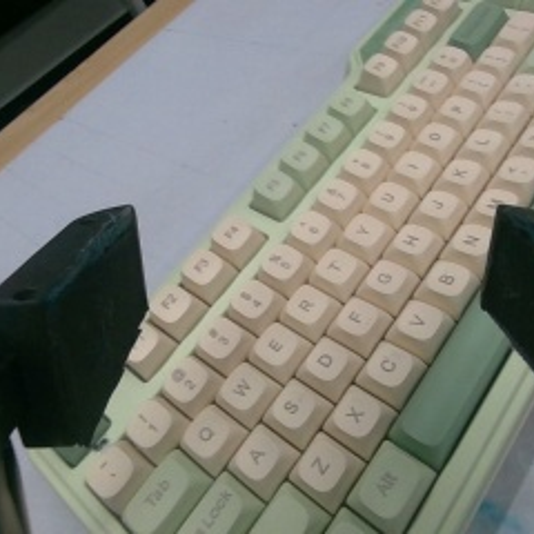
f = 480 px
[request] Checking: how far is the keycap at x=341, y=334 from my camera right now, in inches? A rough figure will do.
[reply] 7
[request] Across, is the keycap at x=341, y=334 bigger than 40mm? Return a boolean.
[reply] False
